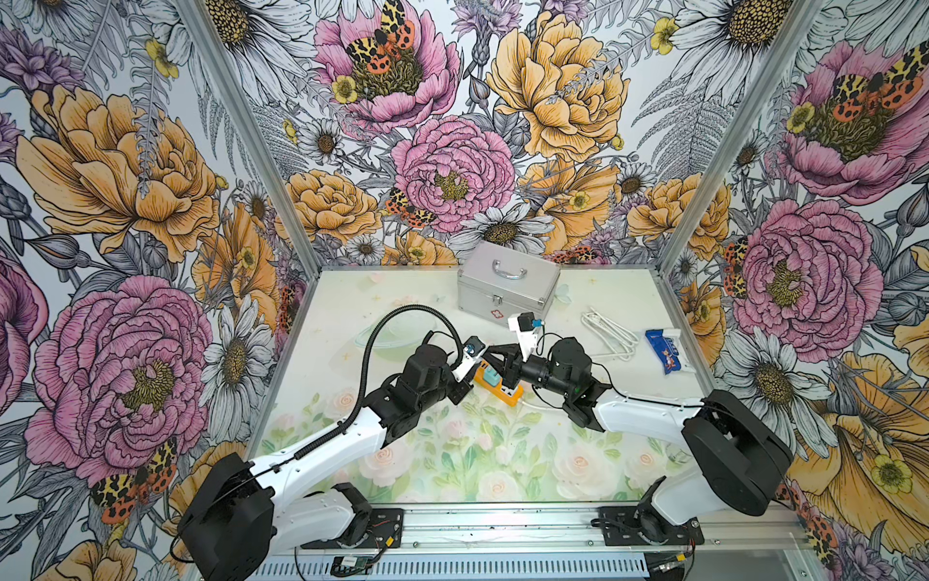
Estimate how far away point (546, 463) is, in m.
0.84
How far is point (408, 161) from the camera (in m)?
0.99
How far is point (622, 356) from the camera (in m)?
1.01
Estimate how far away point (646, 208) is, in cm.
110.3
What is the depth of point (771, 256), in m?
0.83
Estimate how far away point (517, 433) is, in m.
0.89
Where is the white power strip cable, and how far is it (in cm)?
(621, 342), 103.1 cm
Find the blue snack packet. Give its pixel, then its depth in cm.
(666, 349), 99.6 cm
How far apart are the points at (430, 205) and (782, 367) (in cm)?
95.6
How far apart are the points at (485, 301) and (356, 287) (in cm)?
45.5
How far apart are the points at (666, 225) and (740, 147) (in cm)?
28.3
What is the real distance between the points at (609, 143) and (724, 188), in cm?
33.9
